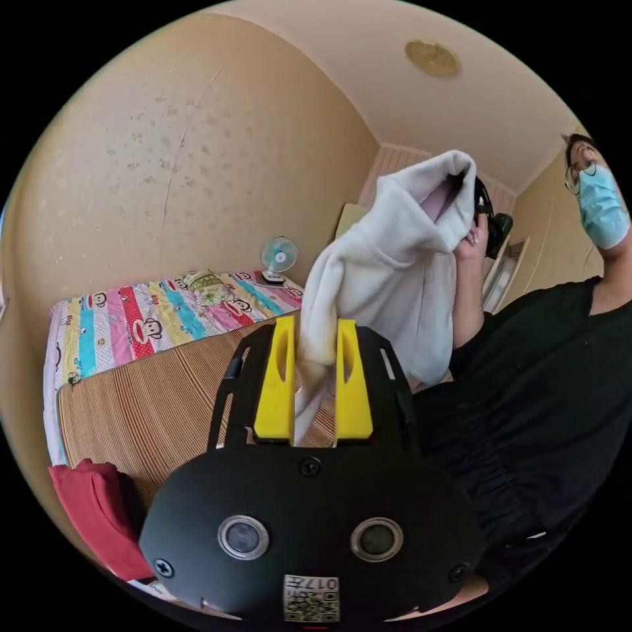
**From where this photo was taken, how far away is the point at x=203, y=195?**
~105.6 centimeters

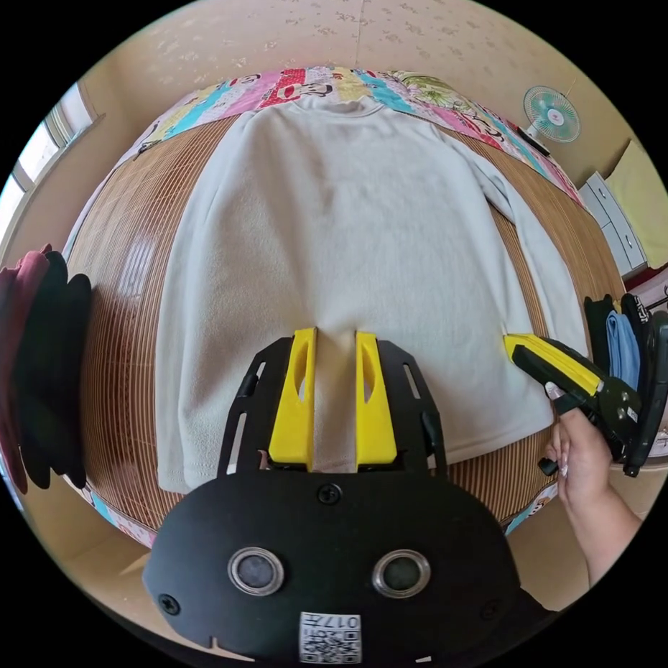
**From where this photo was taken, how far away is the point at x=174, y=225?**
~18.3 centimeters

